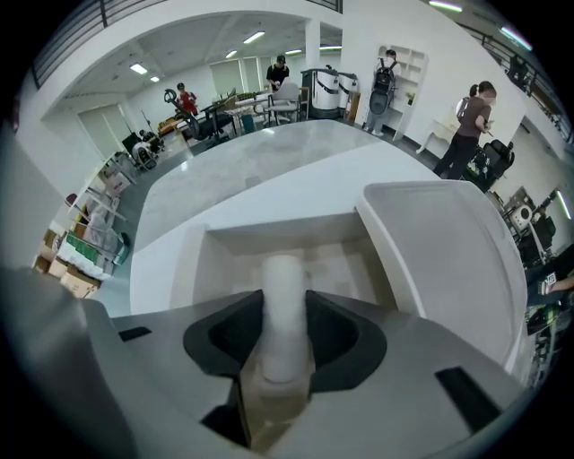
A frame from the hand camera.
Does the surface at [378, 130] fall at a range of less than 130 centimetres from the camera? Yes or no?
no
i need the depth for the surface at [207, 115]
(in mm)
1434 millimetres
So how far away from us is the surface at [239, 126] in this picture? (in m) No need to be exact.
2.17 metres
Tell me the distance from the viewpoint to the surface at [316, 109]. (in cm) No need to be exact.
211 centimetres
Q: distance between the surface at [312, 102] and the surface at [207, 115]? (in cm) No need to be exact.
190 centimetres
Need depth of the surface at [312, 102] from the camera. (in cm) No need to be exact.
204 centimetres
